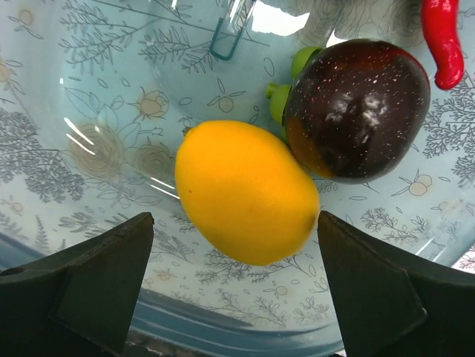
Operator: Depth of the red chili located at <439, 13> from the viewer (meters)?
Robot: 0.127 meters.
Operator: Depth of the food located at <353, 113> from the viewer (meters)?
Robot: 0.111 meters.
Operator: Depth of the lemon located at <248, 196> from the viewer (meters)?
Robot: 0.132 meters.
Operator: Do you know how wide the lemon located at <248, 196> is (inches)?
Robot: 3.1 inches.
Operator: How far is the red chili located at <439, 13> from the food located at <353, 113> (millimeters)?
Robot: 68 millimeters.
